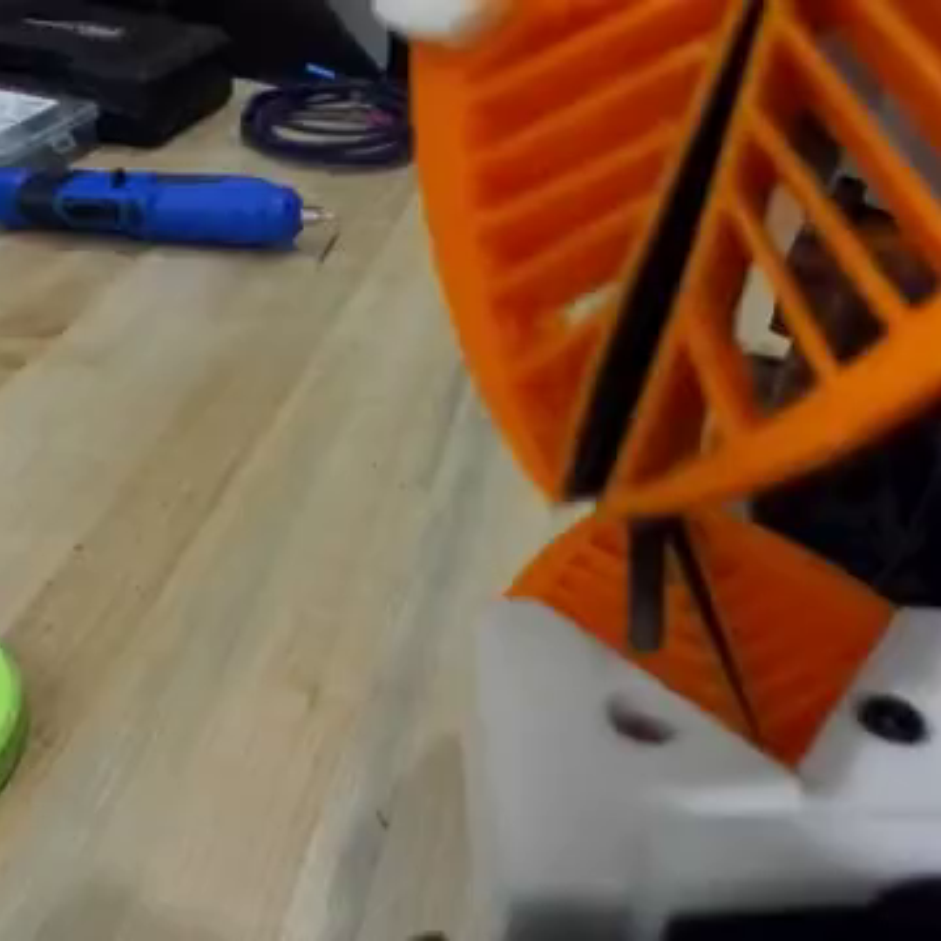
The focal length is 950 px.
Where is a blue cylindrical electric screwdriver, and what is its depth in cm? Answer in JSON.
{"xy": [137, 202], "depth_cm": 60.3}
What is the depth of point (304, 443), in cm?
47.4
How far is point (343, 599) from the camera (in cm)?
39.1
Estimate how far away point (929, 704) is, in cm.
11.4
